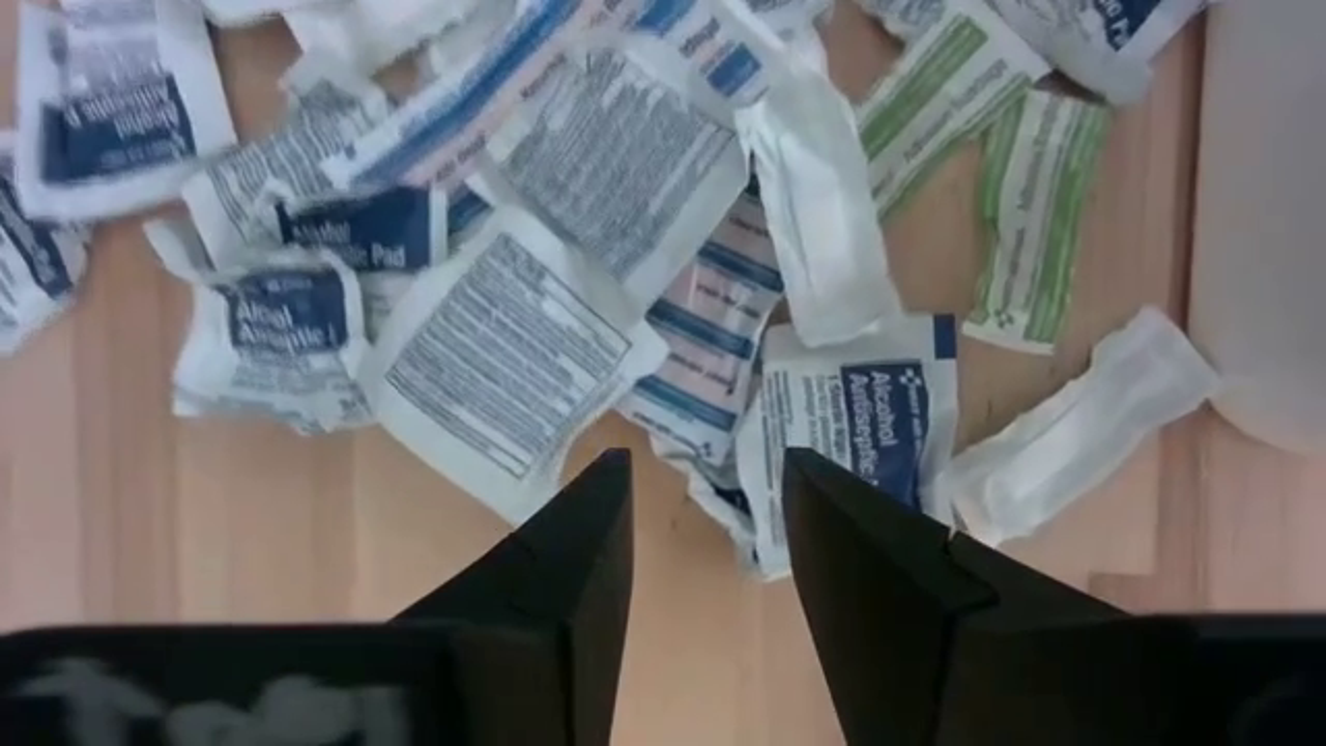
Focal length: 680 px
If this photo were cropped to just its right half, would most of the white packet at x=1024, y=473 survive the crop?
Yes
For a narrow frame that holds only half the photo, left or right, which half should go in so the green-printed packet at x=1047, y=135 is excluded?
Left
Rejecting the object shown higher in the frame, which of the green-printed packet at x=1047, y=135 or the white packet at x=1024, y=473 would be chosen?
The white packet
